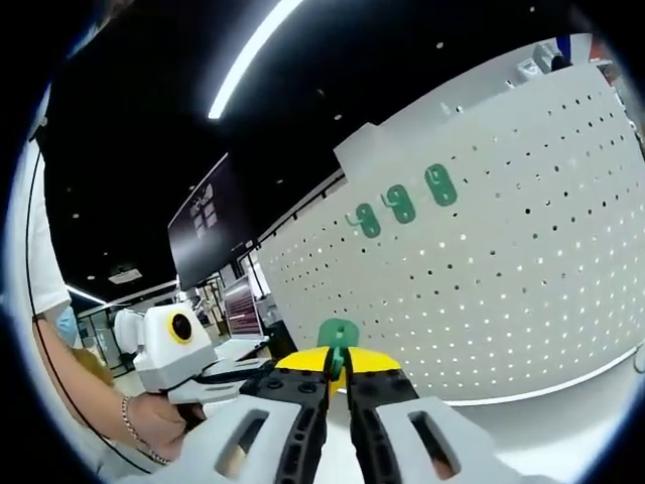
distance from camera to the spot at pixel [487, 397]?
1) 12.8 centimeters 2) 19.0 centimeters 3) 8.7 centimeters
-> 2) 19.0 centimeters
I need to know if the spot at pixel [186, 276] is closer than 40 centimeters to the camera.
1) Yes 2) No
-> 2) No
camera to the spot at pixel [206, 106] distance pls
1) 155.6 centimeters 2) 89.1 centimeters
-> 1) 155.6 centimeters
